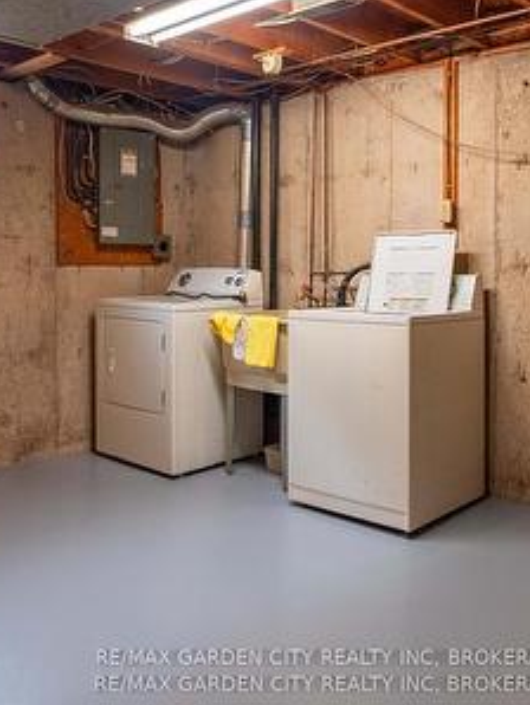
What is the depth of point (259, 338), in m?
3.689
